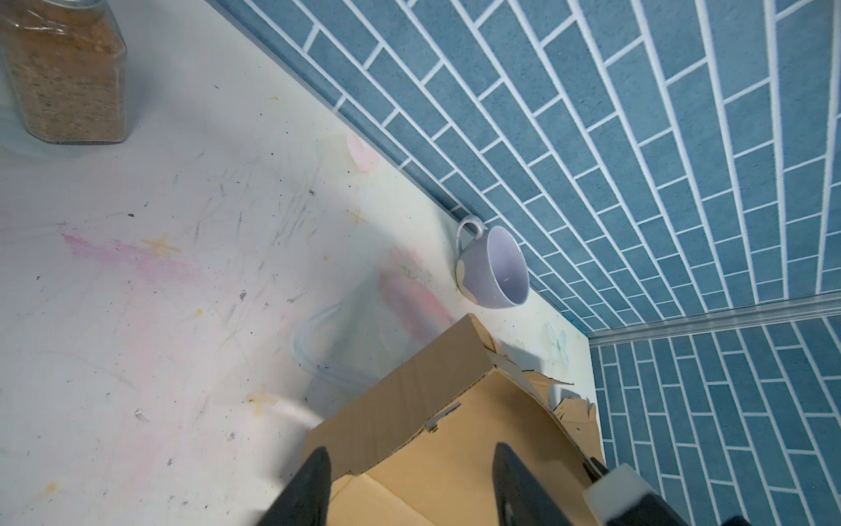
the spice jar L/R of the gripper: left
Wrist-cam up/down from the gripper axis toward the spice jar: up
camera range to the spice jar (m): 0.15
